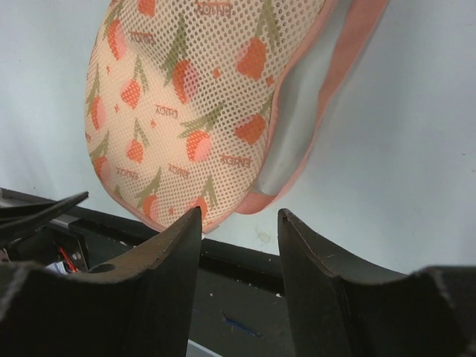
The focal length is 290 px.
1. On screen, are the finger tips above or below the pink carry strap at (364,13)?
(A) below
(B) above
A
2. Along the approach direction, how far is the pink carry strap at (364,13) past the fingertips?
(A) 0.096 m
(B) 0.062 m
A
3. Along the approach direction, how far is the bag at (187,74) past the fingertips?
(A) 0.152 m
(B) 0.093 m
B
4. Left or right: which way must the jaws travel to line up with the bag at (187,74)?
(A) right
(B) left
B
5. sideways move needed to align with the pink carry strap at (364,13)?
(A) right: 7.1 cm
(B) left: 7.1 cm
A
